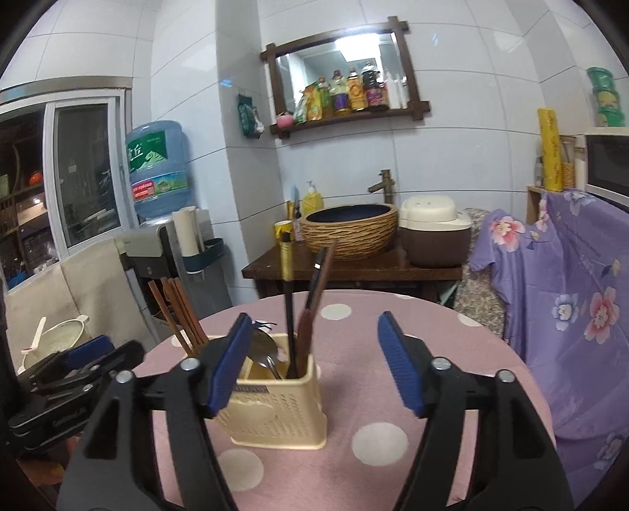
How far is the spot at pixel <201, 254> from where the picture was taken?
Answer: about 80.7 centimeters
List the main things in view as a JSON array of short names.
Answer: ["round pink table", "cream utensil holder", "utensils", "large water bottle", "paper roll", "wall mirror", "bottles on a shelf", "woven basin", "tap", "white and brown rice cooker", "purple floral cloth", "stacked green-lidded containers", "white strainer", "black gripper with blue pads"]
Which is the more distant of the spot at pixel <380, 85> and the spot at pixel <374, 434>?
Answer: the spot at pixel <380, 85>
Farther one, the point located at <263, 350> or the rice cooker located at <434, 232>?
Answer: the rice cooker
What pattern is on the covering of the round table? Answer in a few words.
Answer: White polka dots on pink
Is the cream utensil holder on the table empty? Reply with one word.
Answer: No
